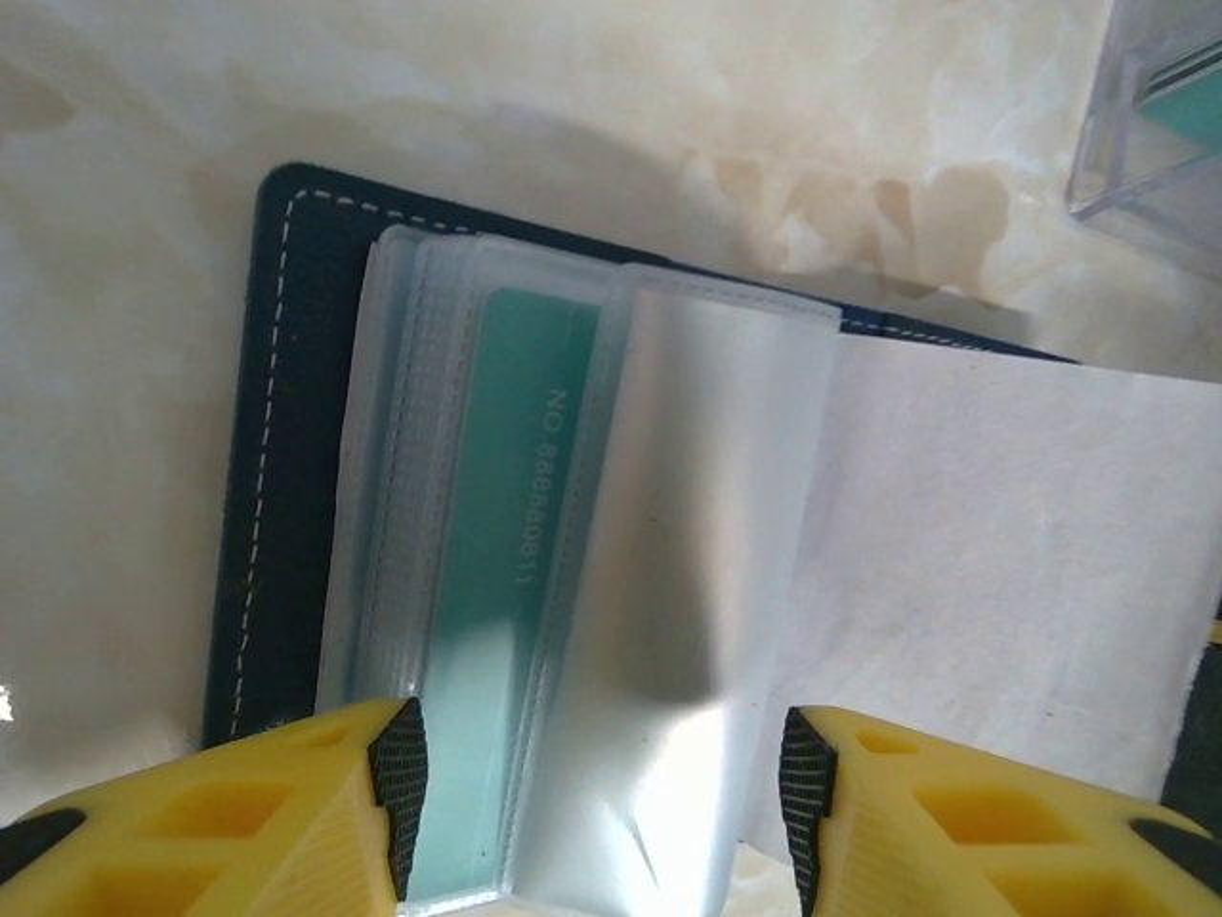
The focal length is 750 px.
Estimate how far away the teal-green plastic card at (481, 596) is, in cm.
10.0
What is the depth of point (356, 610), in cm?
10.1
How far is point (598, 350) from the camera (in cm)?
9.4
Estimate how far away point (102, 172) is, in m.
0.082
